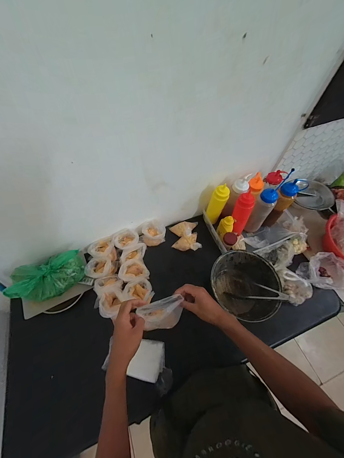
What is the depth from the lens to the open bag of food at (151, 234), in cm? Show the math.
Opposite edges: (153, 219), (153, 246)
Real size across the line of sight ≈ 12.1 cm
Size in the image = 246 − 219 = 27 px
Focal length ≈ 180 px
Depth = focal length × real size / size in the image = 180 × 12.1 / 27 = 80.7 cm
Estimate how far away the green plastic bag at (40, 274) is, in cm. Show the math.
Opposite edges: (3, 293), (85, 265)
Real size across the line of sight ≈ 30.7 cm
Size in the image = √((85 − 3)² + (293 − 265)²) = 87 px
Depth = focal length × real size / size in the image = 180 × 30.7 / 87 = 63.5 cm
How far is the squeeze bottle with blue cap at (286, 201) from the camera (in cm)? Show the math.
Opposite edges: (304, 179), (261, 226)
Real size across the line of sight ≈ 26.9 cm
Size in the image = √((304 − 261)² + (226 − 179)²) = 64 px
Depth = focal length × real size / size in the image = 180 × 26.9 / 64 = 75.7 cm
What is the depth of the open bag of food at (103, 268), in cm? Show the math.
Opposite edges: (84, 268), (117, 268)
Real size across the line of sight ≈ 13.4 cm
Size in the image = 117 − 84 = 33 px
Depth = focal length × real size / size in the image = 180 × 13.4 / 33 = 73.1 cm
